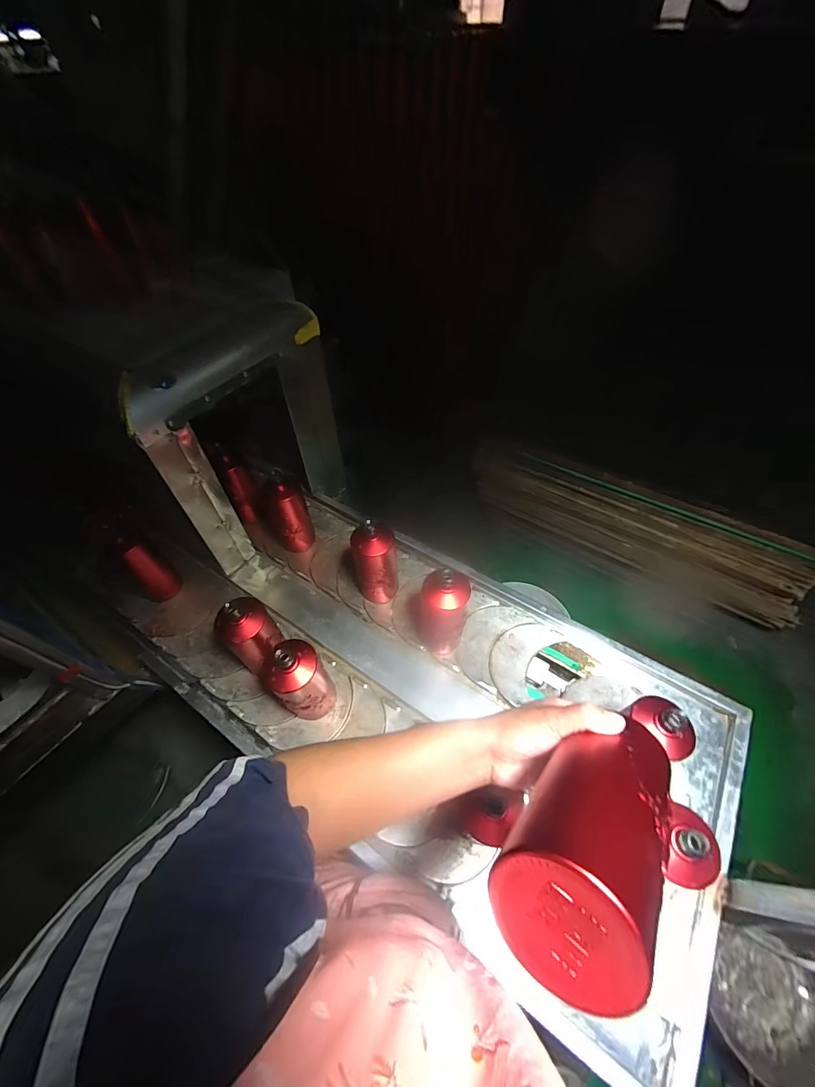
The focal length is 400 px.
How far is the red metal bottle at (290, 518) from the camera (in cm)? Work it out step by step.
Edges: (275, 473), (300, 554)
True size ≈ 18.6 cm
Size in the image = √((300 − 275)² + (554 − 473)²) = 85 px
Distance = focal length × true size / size in the image = 400 × 18.6 / 85 = 87.5 cm
